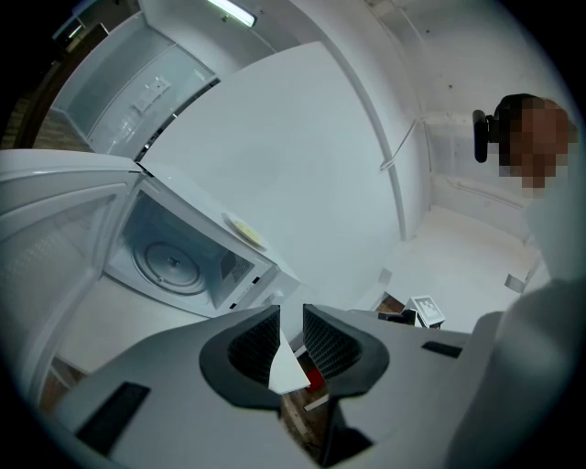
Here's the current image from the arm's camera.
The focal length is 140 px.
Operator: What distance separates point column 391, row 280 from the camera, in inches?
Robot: Depth: 62.9 in.
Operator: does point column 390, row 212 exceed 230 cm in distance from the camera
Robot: No.
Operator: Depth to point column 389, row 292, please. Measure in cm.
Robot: Roughly 153.5 cm.
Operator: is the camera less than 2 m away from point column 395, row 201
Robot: Yes.
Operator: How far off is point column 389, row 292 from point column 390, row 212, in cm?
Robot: About 106.1 cm.
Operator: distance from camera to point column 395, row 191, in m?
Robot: Estimated at 1.165 m.
